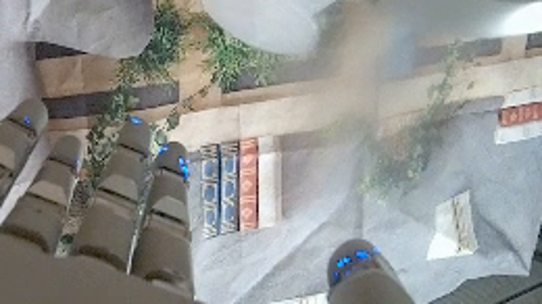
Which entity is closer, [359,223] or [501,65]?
[359,223]

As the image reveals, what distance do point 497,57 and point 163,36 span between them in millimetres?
659

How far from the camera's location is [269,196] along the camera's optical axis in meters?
0.778

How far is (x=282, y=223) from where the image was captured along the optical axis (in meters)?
0.805

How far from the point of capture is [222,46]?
67.2 centimetres

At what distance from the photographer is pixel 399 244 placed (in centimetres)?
94.1

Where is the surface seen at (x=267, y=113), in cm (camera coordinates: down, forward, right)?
(-5.5, 74.2, -1.0)

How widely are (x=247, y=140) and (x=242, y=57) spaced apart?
0.117 metres

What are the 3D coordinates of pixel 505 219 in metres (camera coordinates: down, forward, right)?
(0.129, 1.155, 0.458)

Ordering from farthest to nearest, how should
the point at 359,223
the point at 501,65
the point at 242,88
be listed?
the point at 501,65
the point at 359,223
the point at 242,88

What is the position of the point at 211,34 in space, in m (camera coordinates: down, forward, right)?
(-0.153, 0.657, -0.085)

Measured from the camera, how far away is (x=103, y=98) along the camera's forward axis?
0.601 metres

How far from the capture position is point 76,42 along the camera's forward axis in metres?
0.579

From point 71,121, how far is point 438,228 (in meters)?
0.699

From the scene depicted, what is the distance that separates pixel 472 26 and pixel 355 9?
54.2cm

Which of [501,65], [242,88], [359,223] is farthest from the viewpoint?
[501,65]

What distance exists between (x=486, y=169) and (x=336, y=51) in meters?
0.460

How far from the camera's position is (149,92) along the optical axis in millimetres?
620

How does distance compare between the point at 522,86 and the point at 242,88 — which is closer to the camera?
the point at 242,88

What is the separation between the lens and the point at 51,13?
56.5 cm

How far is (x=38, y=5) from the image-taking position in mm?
554

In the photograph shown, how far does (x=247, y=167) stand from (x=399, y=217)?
0.319 m
